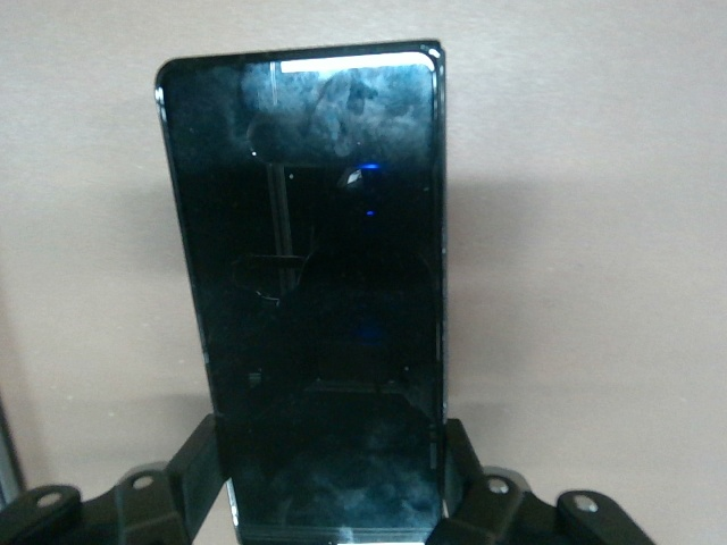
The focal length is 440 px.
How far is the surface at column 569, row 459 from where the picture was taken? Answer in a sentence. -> The surface at column 569, row 459 appears at a camera distance of 0.165 m.
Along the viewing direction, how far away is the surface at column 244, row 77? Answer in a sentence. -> From the lens, the surface at column 244, row 77 is about 0.102 m away.
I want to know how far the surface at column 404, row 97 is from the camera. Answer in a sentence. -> The distance from the camera to the surface at column 404, row 97 is 0.100 m.
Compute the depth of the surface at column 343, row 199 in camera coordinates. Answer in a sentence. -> The estimated depth of the surface at column 343, row 199 from the camera is 0.108 m.
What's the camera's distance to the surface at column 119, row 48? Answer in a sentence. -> The estimated depth of the surface at column 119, row 48 from the camera is 0.133 m.
